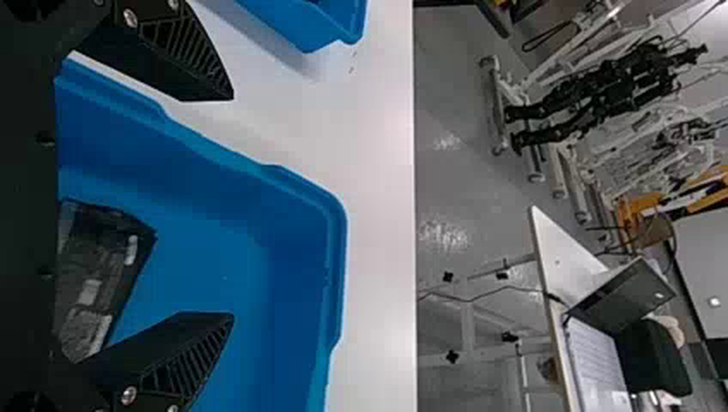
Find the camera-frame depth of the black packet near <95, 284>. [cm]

About 21.6 cm.

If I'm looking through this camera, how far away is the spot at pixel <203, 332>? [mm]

About 149 mm.

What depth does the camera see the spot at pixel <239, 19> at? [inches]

About 16.3 in.

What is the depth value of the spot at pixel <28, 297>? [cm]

About 8.0 cm.

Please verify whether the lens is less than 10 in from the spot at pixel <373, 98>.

No.

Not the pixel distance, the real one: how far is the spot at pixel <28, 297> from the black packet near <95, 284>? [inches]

About 6.4 in.

